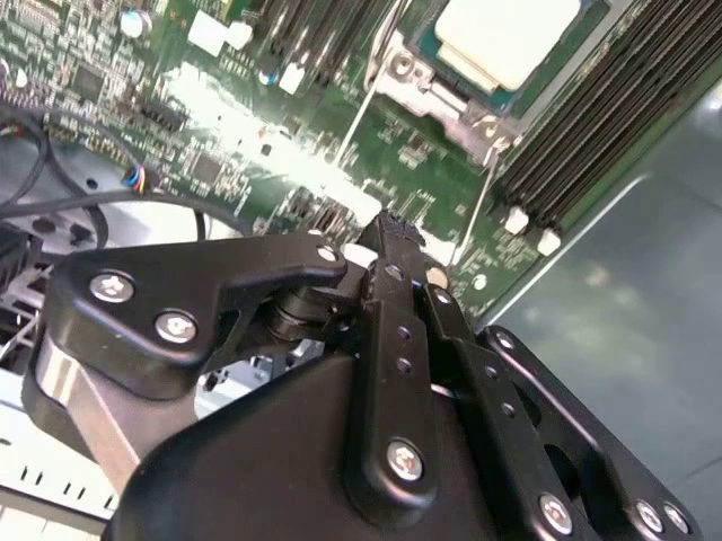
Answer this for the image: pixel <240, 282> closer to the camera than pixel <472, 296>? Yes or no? yes
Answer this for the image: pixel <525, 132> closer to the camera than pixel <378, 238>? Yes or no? no
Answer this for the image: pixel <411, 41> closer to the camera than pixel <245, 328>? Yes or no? no
